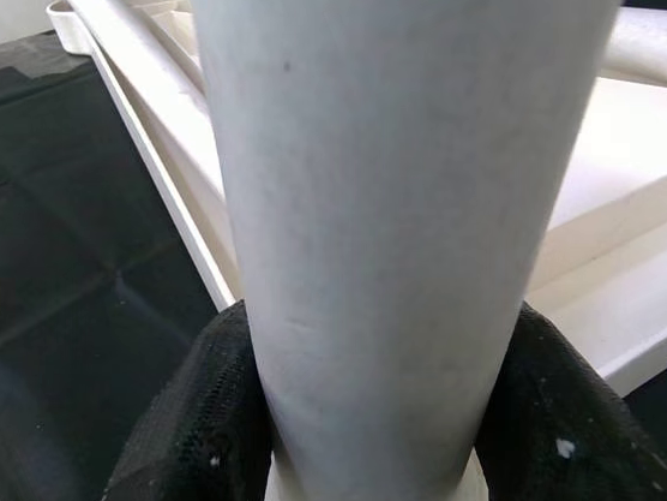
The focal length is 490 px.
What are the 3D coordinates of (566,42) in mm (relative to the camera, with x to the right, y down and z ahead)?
(22, -20, 47)

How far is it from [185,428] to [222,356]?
1.2 centimetres

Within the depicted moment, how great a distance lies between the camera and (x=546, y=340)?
69 millimetres

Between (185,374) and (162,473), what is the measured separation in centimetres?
1.4

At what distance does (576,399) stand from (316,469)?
1.42 inches

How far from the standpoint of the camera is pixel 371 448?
63 millimetres

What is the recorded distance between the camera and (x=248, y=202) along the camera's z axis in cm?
5.2

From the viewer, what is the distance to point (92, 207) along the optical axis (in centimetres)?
28.6

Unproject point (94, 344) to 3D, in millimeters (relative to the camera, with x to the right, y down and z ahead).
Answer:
(-104, 41, 208)

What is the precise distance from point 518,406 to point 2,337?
0.751ft

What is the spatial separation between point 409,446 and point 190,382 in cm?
3.0

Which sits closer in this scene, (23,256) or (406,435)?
(406,435)

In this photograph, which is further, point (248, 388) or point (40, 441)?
point (40, 441)

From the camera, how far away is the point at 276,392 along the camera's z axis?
0.212ft

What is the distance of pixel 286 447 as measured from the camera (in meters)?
0.071

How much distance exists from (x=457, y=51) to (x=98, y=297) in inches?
8.87

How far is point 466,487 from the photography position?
3.24 inches

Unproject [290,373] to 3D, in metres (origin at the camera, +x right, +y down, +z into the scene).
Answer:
(-0.005, 0.015, 0.060)

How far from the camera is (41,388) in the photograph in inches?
7.59

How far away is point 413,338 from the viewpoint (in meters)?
0.053

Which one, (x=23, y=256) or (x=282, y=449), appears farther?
(x=23, y=256)

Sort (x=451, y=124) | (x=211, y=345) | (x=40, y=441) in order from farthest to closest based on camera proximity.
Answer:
(x=40, y=441) > (x=211, y=345) > (x=451, y=124)

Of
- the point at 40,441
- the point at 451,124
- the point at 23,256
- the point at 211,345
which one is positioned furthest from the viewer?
the point at 23,256
